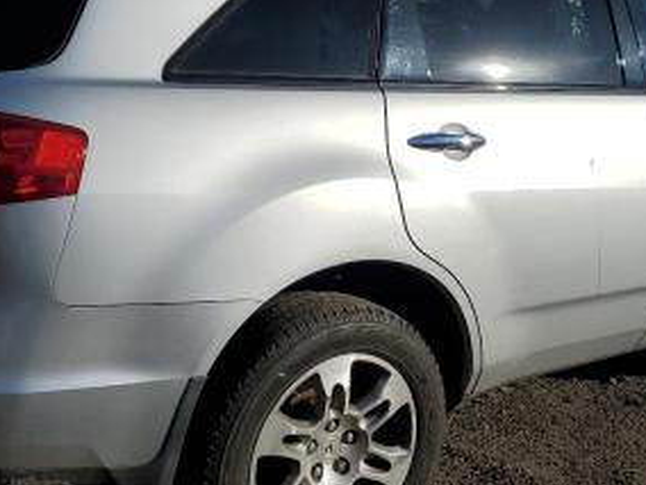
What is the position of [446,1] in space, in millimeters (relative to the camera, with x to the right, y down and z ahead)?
(351, -684, 3523)

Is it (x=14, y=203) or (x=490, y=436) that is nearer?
(x=14, y=203)

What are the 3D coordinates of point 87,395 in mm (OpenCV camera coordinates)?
(-524, 339, 2838)

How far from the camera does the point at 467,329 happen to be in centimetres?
346

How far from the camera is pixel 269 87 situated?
10.1ft

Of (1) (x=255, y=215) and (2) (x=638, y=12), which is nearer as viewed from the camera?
(1) (x=255, y=215)

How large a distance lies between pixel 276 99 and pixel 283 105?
0.02 metres

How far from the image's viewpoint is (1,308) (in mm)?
2764

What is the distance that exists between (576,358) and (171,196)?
1.60 m

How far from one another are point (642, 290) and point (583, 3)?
92 cm

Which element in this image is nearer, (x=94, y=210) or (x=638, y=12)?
(x=94, y=210)

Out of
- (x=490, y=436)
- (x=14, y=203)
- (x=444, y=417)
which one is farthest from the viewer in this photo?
(x=490, y=436)

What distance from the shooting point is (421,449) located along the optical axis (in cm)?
337

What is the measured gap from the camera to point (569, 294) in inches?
145

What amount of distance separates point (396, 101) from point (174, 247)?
30.2 inches

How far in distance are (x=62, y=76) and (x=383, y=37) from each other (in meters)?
0.92

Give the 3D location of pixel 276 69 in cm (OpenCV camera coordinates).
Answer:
(-12, -43, 314)

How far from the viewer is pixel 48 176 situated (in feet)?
9.03

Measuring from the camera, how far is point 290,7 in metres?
3.21

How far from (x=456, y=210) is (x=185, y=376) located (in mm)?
869

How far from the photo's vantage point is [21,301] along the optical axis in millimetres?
2763

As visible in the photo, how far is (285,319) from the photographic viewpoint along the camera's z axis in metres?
3.04

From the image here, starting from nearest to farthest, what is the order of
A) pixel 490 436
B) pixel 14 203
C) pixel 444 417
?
pixel 14 203 < pixel 444 417 < pixel 490 436
